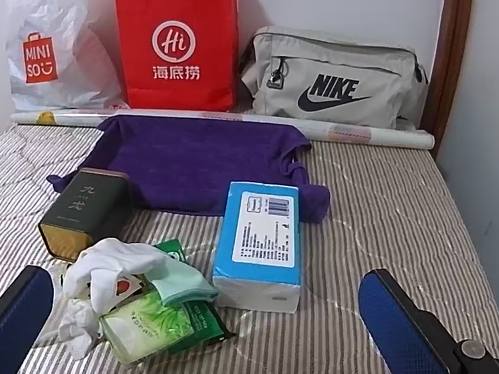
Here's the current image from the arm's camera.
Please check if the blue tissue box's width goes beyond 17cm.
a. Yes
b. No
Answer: b
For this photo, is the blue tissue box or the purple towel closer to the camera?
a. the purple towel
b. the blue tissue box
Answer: b
